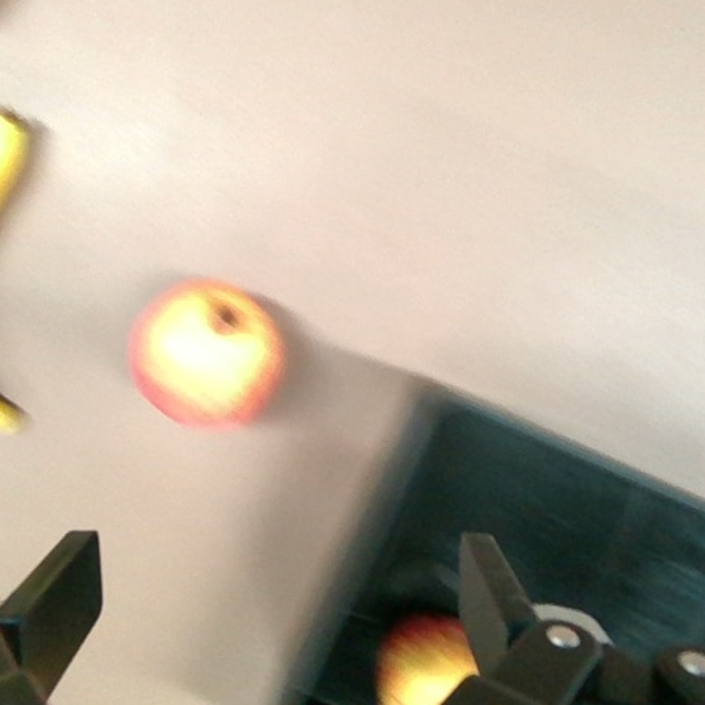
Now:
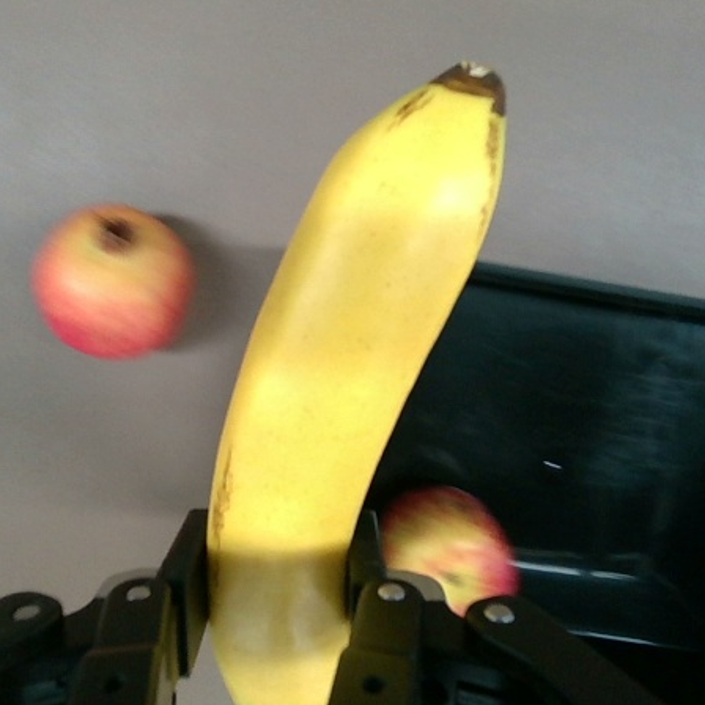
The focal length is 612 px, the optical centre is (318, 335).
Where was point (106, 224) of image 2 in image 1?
[216, 305]
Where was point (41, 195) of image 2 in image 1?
[157, 251]
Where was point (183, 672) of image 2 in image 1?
on the gripper
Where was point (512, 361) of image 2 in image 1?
[551, 515]
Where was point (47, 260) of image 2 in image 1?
[155, 323]
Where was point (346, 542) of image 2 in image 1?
moved
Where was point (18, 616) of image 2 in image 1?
on the gripper
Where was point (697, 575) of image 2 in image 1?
out of view
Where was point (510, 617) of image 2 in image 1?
on the gripper
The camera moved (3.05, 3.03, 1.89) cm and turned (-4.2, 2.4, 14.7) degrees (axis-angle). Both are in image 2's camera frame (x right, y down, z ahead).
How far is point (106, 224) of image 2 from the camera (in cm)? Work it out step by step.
Match in image 1: (216, 305)
Lens distortion: small
Corrected for the turn = (216, 305) rotated by (4.2, -2.4, -14.7) degrees = (179, 290)
Parallax in x = 179 − 106 = 73 px
Pixels from centre = 179 − 318 = -139 px
Depth = (focal length × move right − pixels from centre × move ahead) ÷ parallax = (612 × 3.05 − (-139) × 1.89) ÷ 73 = (1866.6 − (-262.71)) ÷ 73 = 2129.31 ÷ 73 = 29.2 cm
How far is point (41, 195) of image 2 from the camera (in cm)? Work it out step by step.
Match in image 1: (157, 251)
Lens distortion: small
Corrected for the turn = (157, 251) rotated by (4.2, -2.4, -14.7) degrees = (105, 252)
Parallax in x = 105 − 41 = 64 px
Pixels from centre = 105 − 318 = -213 px
Depth = (focal length × move right − pixels from centre × move ahead) ÷ parallax = (612 × 3.05 − (-213) × 1.89) ÷ 64 = (1866.6 − (-402.57)) ÷ 64 = 2269.17 ÷ 64 = 35.5 cm
